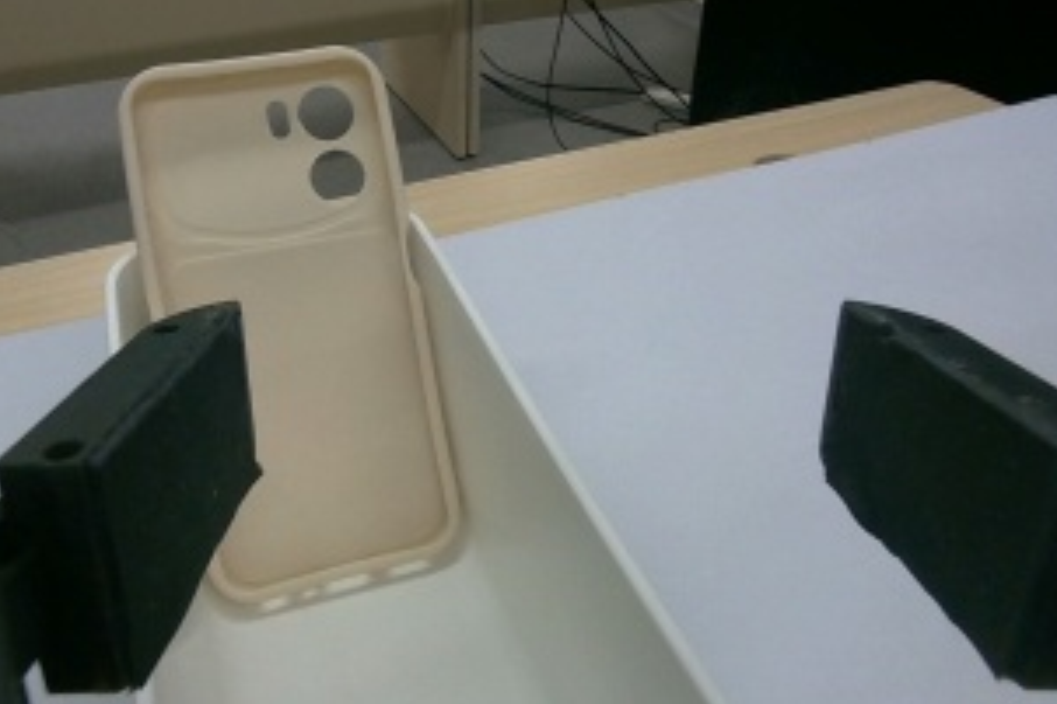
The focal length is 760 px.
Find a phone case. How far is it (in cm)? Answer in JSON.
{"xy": [295, 306], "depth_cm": 24.7}
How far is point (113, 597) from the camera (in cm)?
6.7
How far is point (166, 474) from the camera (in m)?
0.076
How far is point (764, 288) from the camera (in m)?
0.392
